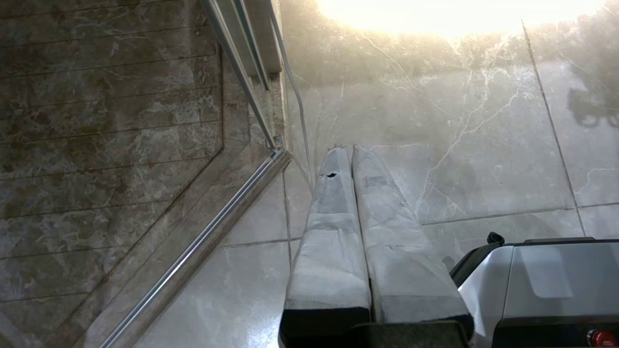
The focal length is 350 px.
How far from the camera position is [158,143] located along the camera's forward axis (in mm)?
687

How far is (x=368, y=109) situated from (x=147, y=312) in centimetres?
55.2

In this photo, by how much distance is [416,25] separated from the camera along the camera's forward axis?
2.475ft

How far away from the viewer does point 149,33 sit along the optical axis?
755mm

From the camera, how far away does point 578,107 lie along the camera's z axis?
70.5 centimetres

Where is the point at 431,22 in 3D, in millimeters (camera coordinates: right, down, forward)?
(267, -333, 756)

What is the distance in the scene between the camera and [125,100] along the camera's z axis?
71.4 centimetres

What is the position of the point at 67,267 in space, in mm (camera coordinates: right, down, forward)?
(-431, 167, 629)

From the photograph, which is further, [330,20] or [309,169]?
[330,20]

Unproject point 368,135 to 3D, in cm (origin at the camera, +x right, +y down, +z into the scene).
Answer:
(11.8, -7.8, 69.7)

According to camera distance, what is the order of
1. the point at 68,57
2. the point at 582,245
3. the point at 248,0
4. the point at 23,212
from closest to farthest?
the point at 582,245, the point at 248,0, the point at 23,212, the point at 68,57

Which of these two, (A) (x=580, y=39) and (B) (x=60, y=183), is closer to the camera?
(B) (x=60, y=183)

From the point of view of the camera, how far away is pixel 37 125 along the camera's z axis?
2.297ft

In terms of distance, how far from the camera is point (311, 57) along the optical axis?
2.433 ft

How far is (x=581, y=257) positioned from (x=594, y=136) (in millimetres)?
408

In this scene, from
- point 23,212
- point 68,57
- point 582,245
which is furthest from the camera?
point 68,57

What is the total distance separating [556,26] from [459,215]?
0.493 m

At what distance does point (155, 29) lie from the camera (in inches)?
29.80

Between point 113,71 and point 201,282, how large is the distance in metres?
0.471

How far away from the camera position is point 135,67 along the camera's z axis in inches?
28.92

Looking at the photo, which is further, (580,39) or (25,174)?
(580,39)

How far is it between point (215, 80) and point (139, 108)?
0.159 m

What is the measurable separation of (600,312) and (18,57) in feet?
3.590
